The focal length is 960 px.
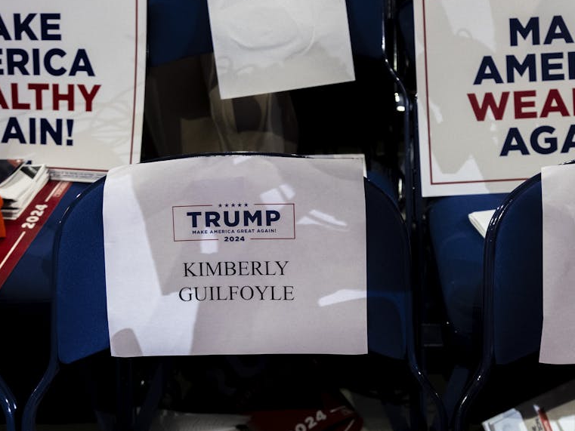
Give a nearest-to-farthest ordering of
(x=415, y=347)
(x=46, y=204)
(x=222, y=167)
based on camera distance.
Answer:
(x=222, y=167), (x=415, y=347), (x=46, y=204)

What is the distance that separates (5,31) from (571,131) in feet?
4.15

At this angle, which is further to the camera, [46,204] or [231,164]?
[46,204]

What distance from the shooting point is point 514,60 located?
2119 mm

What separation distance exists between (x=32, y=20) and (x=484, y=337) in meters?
1.25

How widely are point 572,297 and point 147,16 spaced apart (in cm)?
120

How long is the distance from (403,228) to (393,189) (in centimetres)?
101

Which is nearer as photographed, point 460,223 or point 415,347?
point 415,347

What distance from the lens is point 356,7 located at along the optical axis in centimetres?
222

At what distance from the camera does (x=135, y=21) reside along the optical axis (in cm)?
215

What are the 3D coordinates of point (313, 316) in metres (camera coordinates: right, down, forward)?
(0.04, 0.15, 1.45)

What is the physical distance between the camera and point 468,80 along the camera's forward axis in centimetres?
211

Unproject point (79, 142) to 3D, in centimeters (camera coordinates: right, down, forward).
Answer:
(-47, -17, 215)

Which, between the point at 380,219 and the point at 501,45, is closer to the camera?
the point at 380,219

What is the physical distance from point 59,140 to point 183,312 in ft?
2.82

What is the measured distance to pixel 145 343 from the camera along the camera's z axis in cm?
144

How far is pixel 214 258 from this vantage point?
56.5 inches

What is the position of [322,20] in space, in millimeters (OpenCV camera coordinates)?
(77, -441, 2184)

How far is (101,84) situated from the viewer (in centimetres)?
215

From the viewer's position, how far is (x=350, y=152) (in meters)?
3.03

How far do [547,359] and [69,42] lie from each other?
126 centimetres

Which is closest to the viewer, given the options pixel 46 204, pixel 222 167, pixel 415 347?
pixel 222 167

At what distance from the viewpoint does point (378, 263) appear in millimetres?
1455
